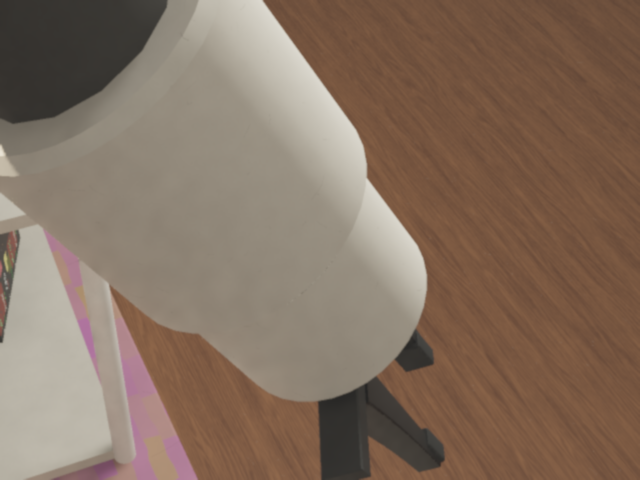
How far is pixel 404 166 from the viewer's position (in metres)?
2.538

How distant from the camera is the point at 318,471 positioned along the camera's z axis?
76.65 inches

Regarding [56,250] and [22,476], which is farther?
[56,250]

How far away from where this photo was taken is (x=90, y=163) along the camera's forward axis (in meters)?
0.232

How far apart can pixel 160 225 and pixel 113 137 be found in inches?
1.10

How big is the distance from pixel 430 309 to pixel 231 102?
6.572 ft

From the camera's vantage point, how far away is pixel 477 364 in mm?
2125

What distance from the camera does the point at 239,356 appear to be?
0.312 metres

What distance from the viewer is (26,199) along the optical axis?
0.247 metres

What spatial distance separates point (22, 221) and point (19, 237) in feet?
1.108

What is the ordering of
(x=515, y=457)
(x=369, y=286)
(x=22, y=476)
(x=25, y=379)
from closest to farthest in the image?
(x=369, y=286), (x=22, y=476), (x=25, y=379), (x=515, y=457)

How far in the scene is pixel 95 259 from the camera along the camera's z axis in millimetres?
266

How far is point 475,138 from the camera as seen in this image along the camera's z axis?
2614 mm

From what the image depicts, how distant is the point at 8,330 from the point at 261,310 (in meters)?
0.680

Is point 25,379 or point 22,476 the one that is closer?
point 22,476

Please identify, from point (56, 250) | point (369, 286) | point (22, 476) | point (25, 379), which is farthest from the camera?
point (56, 250)

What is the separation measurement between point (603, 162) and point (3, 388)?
192.2cm

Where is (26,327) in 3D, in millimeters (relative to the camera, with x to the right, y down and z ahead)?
(-236, 70, 918)

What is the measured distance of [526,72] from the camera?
2806mm

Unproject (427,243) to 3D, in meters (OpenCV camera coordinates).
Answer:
(0.222, 0.007, 2.359)

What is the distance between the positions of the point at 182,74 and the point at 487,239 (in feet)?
7.132

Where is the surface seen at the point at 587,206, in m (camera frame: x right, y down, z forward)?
(0.573, -0.072, 2.450)

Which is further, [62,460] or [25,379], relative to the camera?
[25,379]
